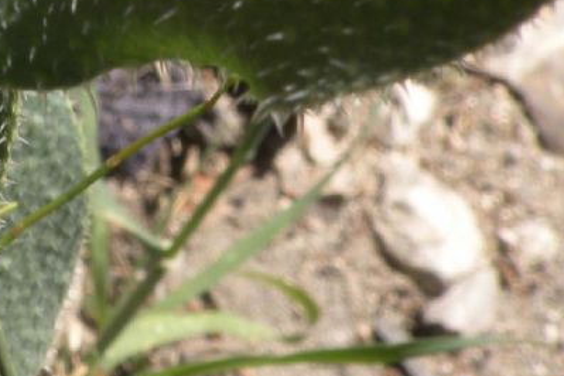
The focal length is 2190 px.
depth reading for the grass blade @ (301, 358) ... 23.7 cm.
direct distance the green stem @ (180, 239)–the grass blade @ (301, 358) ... 2.2 cm.
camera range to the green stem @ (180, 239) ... 25.1 cm.
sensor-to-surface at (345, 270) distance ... 29.6 cm.
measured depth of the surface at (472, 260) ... 29.9 cm.
